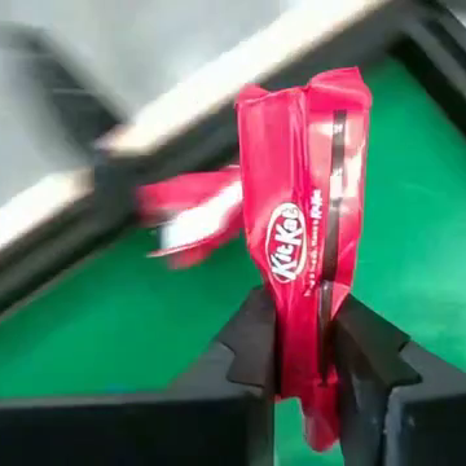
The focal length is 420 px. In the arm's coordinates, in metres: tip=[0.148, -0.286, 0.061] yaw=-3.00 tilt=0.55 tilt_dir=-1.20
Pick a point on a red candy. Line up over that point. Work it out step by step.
Red candy: pixel (308, 246)
Where the gripper would land: (316, 306)
Error right in the picture ≈ 0.002 m
Error up in the picture ≈ 0.011 m
Picture right, in the arm's axes = (cos(yaw), sin(yaw)) = (cos(-3.00), sin(-3.00)) = (-0.990, -0.141)
Picture up, in the arm's axes = (-sin(yaw), cos(yaw)) = (0.141, -0.990)
Move = error right × picture right + error up × picture up = 0.002 × (-0.990, -0.141) + 0.011 × (0.141, -0.990) = (0.000, -0.011) m
Goal = tip + move = (0.148, -0.286) + (0.000, -0.011) = (0.148, -0.297) m
Length of the move = √(0.000² + (-0.011)²) = 0.011 m
Already lined up (within 0.02 m)? 0.011 < 0.02, so yes
